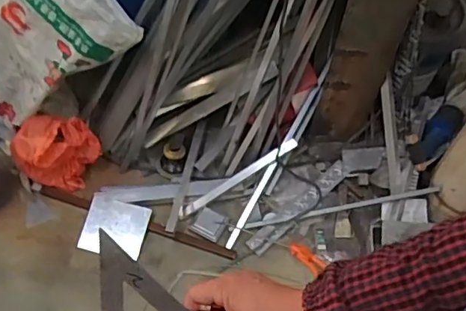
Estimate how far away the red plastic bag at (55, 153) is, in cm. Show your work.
Endpoints: (10, 153), (101, 153)
True span ≈ 28.6 cm
Span in the image = 101 − 10 = 91 px
Focal length ≈ 520 px
Distance from the camera = focal length × true span / span in the image = 520 × 28.6 / 91 = 163.4 cm
